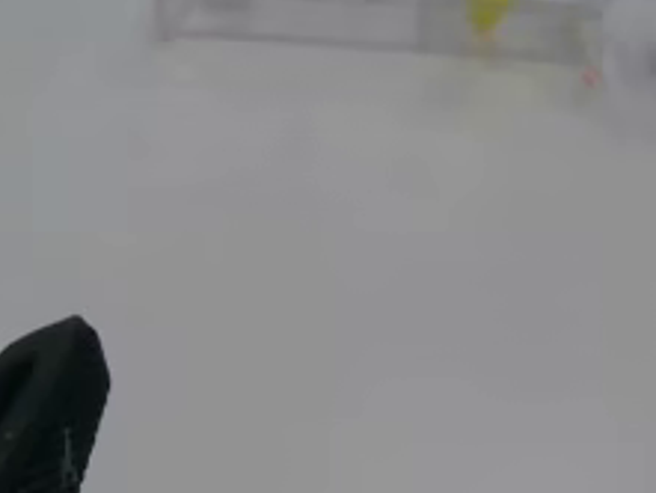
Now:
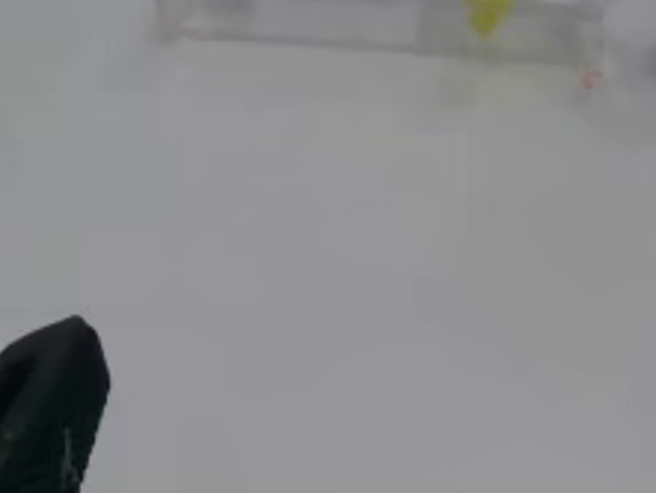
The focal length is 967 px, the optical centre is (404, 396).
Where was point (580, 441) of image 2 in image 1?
[580, 442]
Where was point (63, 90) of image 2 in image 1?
[62, 89]
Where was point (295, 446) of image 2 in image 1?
[294, 448]
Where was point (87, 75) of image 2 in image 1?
[86, 74]
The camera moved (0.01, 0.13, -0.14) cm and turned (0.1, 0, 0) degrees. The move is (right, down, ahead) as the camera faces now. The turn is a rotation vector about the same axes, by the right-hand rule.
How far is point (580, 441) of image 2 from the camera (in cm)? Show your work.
In image 1: (580, 442)
Lens distortion: small
With the camera's turn undone = (580, 442) rotated by (-0.1, 0, 0) degrees = (580, 444)
Shift in y = 444 - 441 = 3 px, too small to triangulate
Depth ≈ 31.4 cm
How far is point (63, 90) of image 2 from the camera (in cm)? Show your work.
In image 1: (62, 89)
Lens distortion: small
With the camera's turn undone = (62, 89) rotated by (-0.1, 0, 0) degrees = (62, 91)
Shift in x = 62 - 63 = -1 px, too small to triangulate
Depth ≈ 46.8 cm
